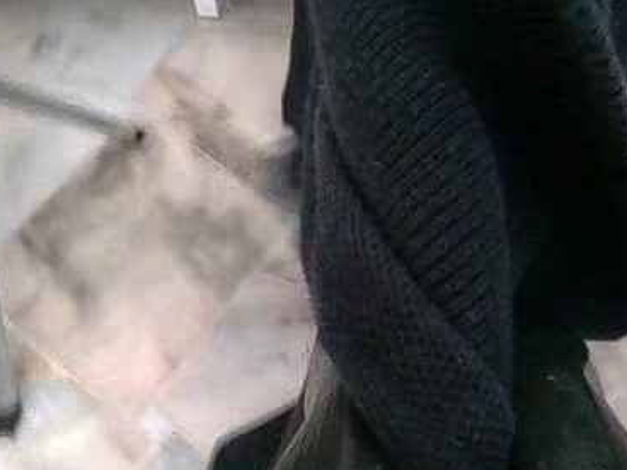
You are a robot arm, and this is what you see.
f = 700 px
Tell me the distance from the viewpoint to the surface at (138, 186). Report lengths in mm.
953 millimeters
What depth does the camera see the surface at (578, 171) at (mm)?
66 millimeters
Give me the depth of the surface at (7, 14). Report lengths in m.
1.161 meters
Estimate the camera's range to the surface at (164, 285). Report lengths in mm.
864 millimeters
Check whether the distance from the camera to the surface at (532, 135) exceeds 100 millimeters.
nope
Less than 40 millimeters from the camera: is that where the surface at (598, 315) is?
nope
